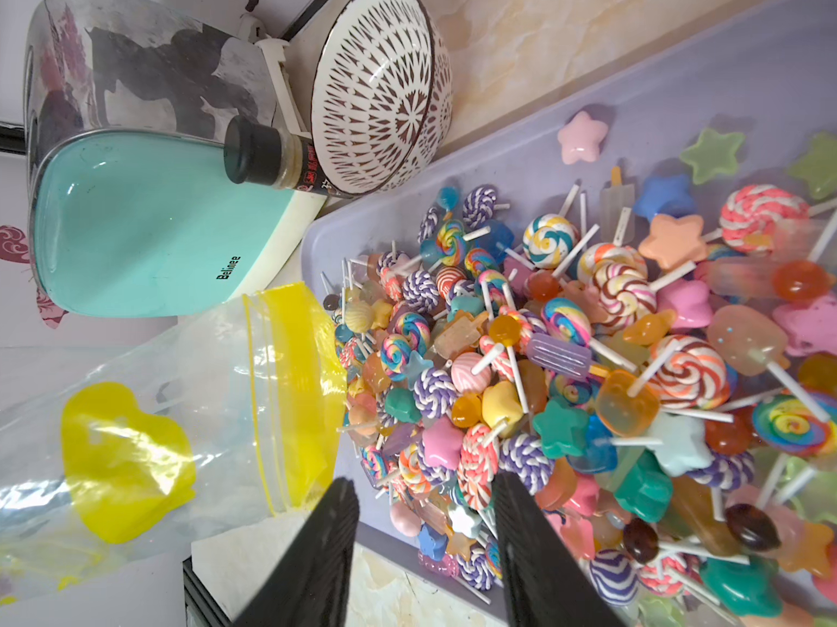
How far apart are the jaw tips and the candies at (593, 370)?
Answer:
10.3 centimetres
